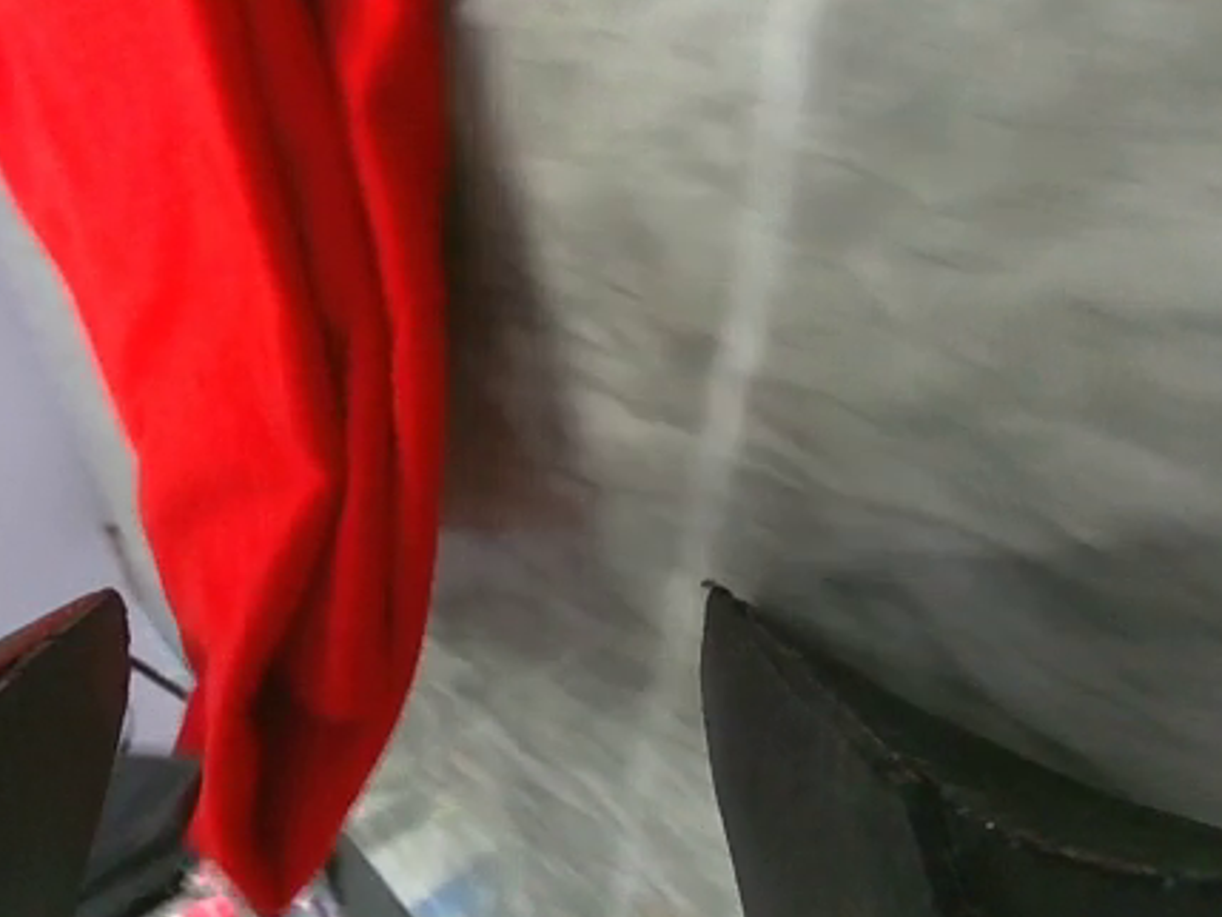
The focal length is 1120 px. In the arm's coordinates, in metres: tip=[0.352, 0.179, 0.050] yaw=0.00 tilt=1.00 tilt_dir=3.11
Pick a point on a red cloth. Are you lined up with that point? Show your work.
Red cloth: at (178, 1)
Where the gripper would land, going straight down: (634, 502)
Offset right in the image ≈ -0.072 m
Offset up in the image ≈ 0.053 m
Image right, in the arm's axes = (cos(yaw), sin(yaw)) = (cos(0.00), sin(0.00)) = (1.000, 0.000)
Image up, in the arm's axes = (-sin(yaw), cos(yaw)) = (0.000, 1.000)
Move = offset right × image right + offset up × image up = -0.072 × (1.000, 0.000) + 0.053 × (0.000, 1.000) = (-0.072, 0.053) m
Goal = tip + move = (0.352, 0.179) + (-0.072, 0.053) = (0.280, 0.232) m
Distance to move = √((-0.072)² + 0.053²) = 0.089 m
Lined up (within 0.02 m)? 0.089 ≥ 0.02, so no
